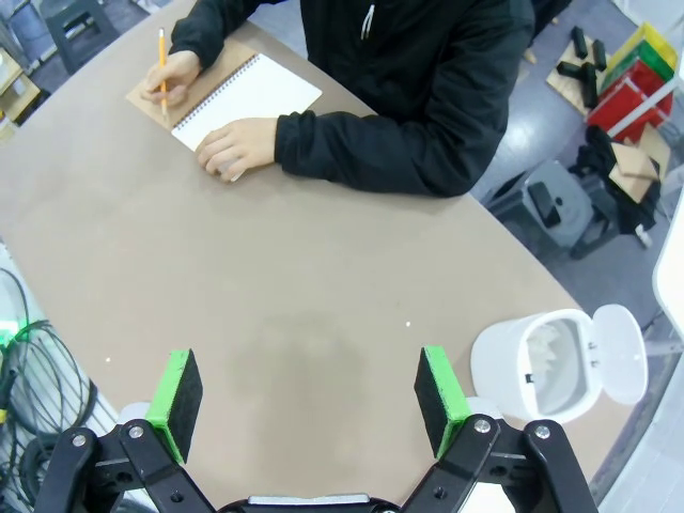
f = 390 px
Query: depth from camera for the table at [268, 279]
Round it. Use a full sentence.
Result: In this image, the depth of the table at [268, 279] is roughly 0.52 m.
Query: I'm trying to tell which is farther from the camera, the surface at [597, 361] or the surface at [329, 488]. Use a full sentence.
Result: Comparing the surface at [329, 488] and the surface at [597, 361], the more distant object is the surface at [329, 488].
Query: What's the range from the camera to the lidded white bin at [544, 373]? Round it. Use a full sentence.
Result: The lidded white bin at [544, 373] appears at a camera distance of 0.49 m.
Query: Estimate, in the real 3D scene, the distance from the table at [268, 279] to the lidded white bin at [544, 373]. Round it. Use a full sentence.
Result: The vector from the table at [268, 279] to the lidded white bin at [544, 373] has a length of 0.41 m.
Query: What's the z-distance of the surface at [201, 262] from the camera? Round it. Use a full sentence.
Result: Along the camera's viewing axis, the surface at [201, 262] is 0.51 m out.
Query: From this vantage point, how far off is the surface at [45, 221]? Round it. Use a full sentence.
Result: The camera sees the surface at [45, 221] at a depth of 0.50 m.
Query: Estimate the real-world distance between the surface at [135, 363] and the surface at [45, 221]. Round it. Use a full sentence.
Result: The distance of the surface at [135, 363] from the surface at [45, 221] is about 0.29 m.
